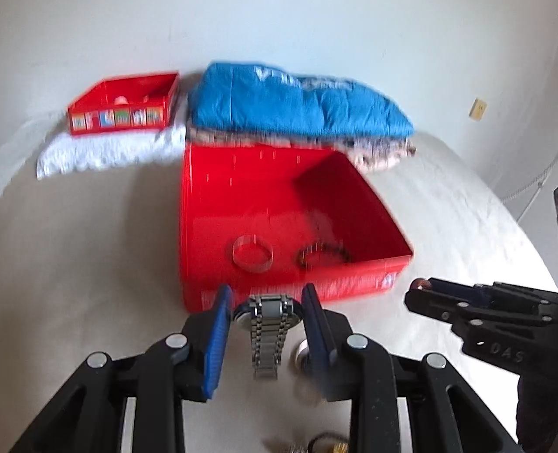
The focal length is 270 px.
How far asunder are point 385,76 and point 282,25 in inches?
14.10

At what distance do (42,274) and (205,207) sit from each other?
0.812ft

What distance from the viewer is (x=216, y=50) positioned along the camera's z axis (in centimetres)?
57.6

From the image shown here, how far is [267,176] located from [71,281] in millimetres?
324

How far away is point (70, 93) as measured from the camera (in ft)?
1.719

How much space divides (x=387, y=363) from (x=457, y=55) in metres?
1.070

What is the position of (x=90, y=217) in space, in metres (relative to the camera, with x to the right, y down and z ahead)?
(-0.265, -0.013, 0.309)

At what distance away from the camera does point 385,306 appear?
0.298m

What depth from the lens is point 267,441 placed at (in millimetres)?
176

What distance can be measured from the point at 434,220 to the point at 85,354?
565mm

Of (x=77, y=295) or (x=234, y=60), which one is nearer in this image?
(x=77, y=295)

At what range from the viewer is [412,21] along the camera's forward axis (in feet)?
1.862

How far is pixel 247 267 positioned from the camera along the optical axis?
30.1cm

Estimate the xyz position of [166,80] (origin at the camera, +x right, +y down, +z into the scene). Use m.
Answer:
(-0.294, -0.390, 0.590)

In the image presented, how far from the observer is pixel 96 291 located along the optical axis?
0.239m

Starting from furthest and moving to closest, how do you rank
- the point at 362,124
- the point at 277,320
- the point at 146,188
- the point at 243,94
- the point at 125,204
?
the point at 362,124 → the point at 243,94 → the point at 146,188 → the point at 125,204 → the point at 277,320

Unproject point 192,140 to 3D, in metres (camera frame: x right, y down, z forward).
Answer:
(-0.167, -0.167, 0.482)

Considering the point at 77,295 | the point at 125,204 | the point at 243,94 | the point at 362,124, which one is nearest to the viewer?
the point at 77,295

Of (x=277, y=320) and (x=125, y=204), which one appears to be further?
(x=125, y=204)

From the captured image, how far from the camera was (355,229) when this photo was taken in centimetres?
38.4

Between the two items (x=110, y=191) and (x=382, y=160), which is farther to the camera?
(x=382, y=160)

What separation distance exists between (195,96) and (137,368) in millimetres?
497

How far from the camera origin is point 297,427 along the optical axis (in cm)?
18.8
